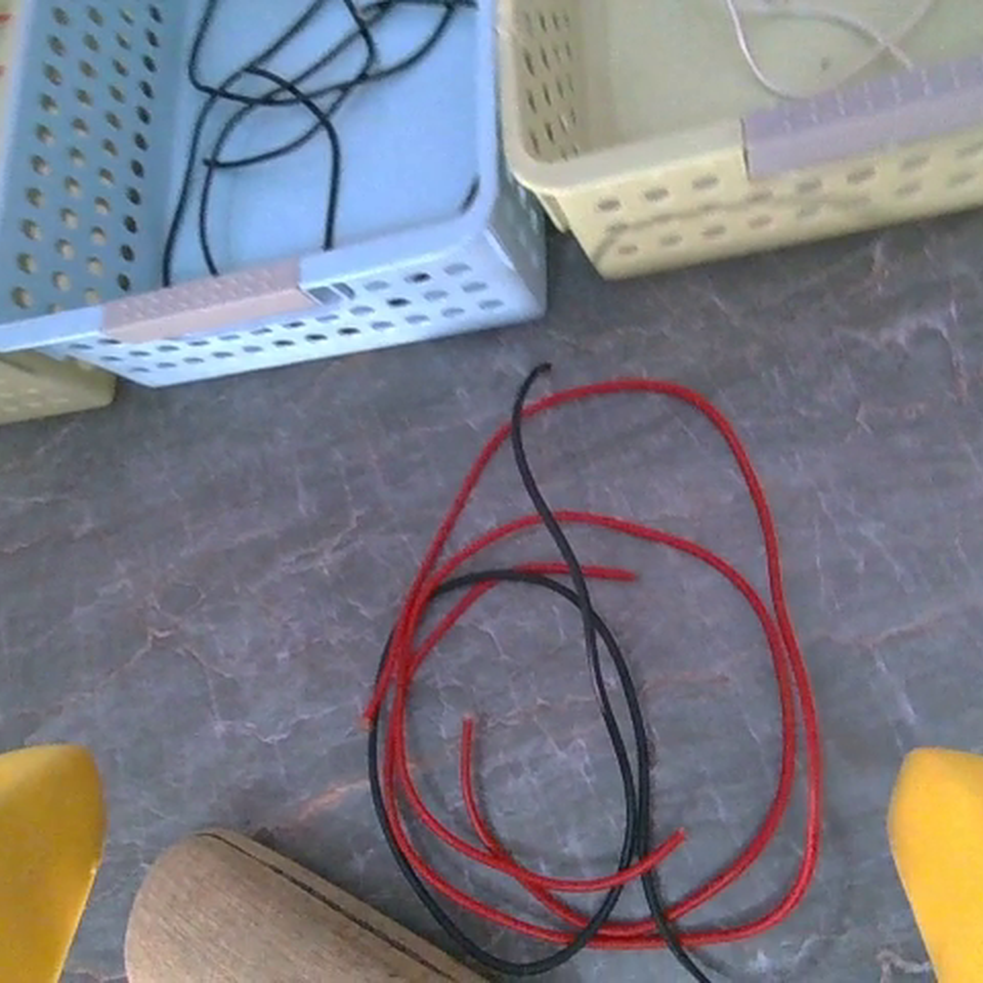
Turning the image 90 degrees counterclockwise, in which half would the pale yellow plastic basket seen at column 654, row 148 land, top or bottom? Top
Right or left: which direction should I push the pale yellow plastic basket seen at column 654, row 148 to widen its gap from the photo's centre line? Right
